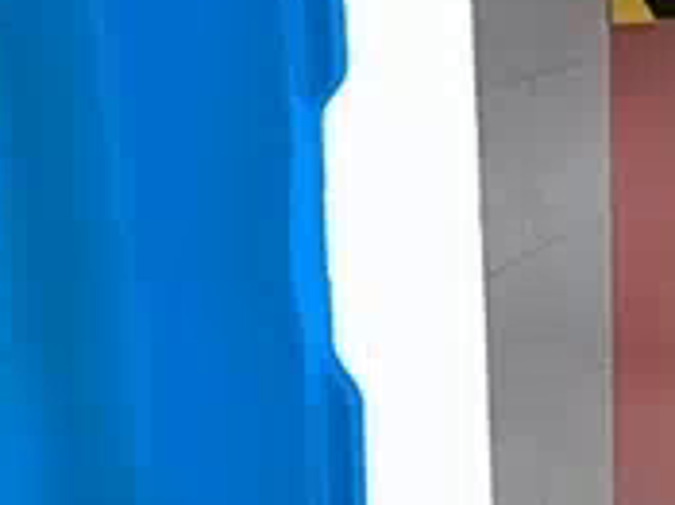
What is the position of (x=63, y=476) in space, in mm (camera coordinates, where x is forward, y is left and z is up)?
(265, 89, -73)

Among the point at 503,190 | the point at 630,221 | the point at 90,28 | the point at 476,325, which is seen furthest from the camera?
the point at 630,221

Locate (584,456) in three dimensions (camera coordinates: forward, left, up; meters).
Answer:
(2.438, -0.625, -0.534)

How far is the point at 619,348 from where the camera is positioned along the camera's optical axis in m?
2.53

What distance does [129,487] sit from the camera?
0.28m

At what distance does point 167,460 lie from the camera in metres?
0.27

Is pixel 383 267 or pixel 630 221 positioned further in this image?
pixel 630 221

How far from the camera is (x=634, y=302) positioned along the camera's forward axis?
2573mm

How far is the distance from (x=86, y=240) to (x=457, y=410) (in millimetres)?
242

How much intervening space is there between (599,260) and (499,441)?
588 mm

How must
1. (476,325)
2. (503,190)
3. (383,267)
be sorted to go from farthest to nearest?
(503,190) → (476,325) → (383,267)

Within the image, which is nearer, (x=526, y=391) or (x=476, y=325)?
(x=476, y=325)

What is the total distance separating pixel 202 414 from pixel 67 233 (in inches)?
2.79

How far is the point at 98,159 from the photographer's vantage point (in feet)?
0.83

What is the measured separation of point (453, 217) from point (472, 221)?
18 mm

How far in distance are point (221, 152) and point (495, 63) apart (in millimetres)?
1709

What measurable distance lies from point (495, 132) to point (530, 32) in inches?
9.90

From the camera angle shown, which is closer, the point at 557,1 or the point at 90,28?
the point at 90,28

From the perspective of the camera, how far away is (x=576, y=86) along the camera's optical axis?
2.15 m

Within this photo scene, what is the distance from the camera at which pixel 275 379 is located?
0.25 meters

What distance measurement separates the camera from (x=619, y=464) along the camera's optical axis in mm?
2628

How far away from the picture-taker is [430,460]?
1.405 feet

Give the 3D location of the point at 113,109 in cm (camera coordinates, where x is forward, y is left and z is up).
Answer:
(25.1, 6.9, 4.4)
